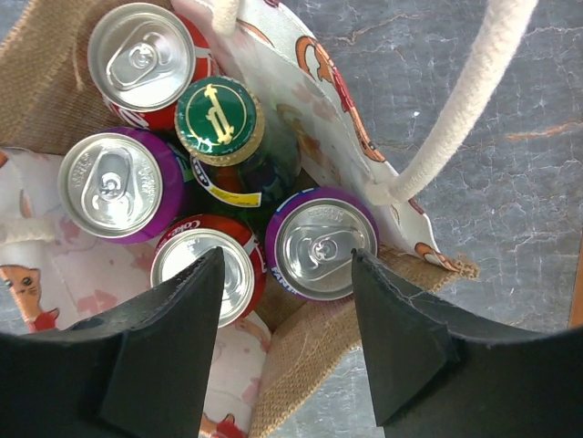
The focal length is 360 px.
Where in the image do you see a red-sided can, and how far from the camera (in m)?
[239,276], 0.183 m

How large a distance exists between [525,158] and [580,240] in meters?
0.088

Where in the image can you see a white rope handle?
[455, 100]

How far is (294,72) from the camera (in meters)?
0.161

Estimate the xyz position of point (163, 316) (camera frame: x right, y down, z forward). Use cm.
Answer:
(-3.0, 2.2, 8.2)

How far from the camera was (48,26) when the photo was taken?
150 millimetres

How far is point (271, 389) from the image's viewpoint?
0.181 metres

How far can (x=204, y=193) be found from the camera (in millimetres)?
210

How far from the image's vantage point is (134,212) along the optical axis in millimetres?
181

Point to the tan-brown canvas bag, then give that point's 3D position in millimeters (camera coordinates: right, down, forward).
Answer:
(300, 384), at (4, 77, 165)

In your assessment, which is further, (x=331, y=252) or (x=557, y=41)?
(x=557, y=41)

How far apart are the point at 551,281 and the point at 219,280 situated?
12.04 inches

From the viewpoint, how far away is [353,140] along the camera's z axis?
0.159 m

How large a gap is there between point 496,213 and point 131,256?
293 millimetres

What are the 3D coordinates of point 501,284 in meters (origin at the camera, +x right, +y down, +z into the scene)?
(0.182, 0.056, 0.306)

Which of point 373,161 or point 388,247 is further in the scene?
point 388,247

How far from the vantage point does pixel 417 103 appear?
0.295 metres

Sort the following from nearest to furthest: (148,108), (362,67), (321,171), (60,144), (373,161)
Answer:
(373,161) < (148,108) < (60,144) < (321,171) < (362,67)

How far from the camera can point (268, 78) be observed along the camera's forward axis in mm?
188

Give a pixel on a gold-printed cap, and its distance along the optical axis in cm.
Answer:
(218, 118), 10.7 cm

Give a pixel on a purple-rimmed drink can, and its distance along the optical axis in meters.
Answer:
(318, 245), 0.184 meters

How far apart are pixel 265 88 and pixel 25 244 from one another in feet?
0.469
